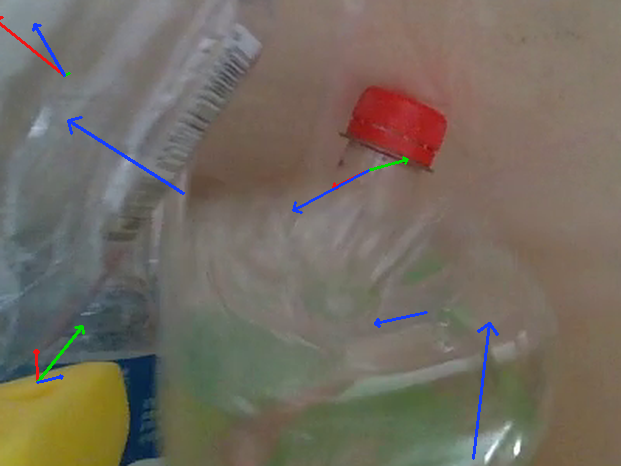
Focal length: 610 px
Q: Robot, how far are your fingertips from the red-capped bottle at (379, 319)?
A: 9.4 cm, roughly.
